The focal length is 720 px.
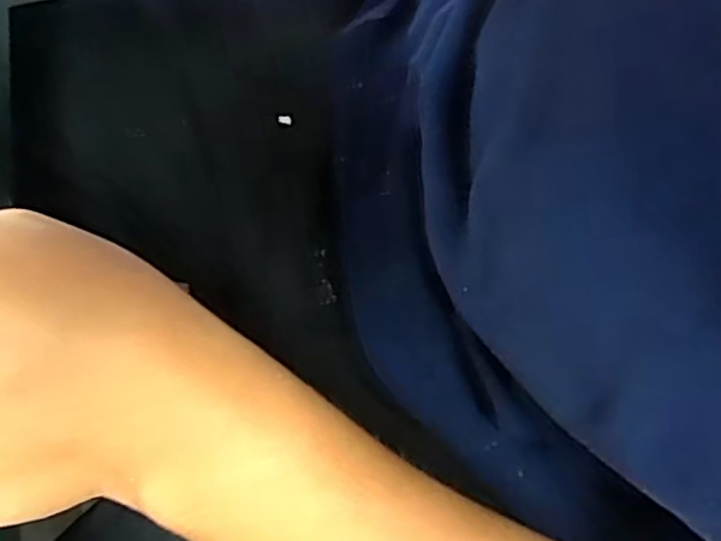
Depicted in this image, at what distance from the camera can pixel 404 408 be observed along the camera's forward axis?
39.2 centimetres

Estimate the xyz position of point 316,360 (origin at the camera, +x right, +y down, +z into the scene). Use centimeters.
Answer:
(-2.6, 5.2, 40.8)

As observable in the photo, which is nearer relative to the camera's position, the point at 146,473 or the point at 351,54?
the point at 146,473

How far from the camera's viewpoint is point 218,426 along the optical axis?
7.15 inches

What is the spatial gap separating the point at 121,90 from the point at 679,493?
35.6 centimetres

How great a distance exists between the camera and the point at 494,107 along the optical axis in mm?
320

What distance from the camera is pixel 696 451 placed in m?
0.253

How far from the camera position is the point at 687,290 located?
25.6 centimetres

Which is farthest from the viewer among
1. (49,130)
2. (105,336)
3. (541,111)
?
(49,130)

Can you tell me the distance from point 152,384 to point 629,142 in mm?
190

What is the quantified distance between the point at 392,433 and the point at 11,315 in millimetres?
257

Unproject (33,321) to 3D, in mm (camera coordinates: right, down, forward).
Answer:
(-79, 12, 164)

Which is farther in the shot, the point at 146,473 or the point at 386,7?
the point at 386,7

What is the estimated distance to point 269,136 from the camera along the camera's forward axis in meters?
0.433

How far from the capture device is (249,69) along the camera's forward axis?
1.435ft

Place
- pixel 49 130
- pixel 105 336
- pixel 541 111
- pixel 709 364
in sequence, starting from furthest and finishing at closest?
pixel 49 130 → pixel 541 111 → pixel 709 364 → pixel 105 336

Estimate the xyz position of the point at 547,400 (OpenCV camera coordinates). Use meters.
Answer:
(0.074, 0.053, 0.295)

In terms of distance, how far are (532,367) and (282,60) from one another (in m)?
0.245

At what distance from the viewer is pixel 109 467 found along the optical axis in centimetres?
18.0

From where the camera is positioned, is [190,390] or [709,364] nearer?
[190,390]

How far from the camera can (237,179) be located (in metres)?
0.432

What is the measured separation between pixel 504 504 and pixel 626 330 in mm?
134

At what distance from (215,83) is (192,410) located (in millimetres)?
299
